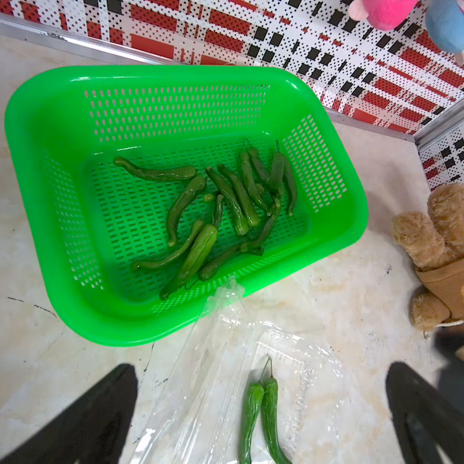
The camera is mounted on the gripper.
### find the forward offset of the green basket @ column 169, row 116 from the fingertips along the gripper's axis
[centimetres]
31.7 centimetres.

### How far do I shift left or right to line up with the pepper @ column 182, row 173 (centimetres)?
Left 10.7 centimetres.

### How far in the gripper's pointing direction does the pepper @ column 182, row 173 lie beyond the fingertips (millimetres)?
294 millimetres.

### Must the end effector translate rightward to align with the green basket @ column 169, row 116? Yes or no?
No.

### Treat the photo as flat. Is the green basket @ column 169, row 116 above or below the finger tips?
Above.

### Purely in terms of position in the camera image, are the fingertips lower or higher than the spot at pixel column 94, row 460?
Higher.

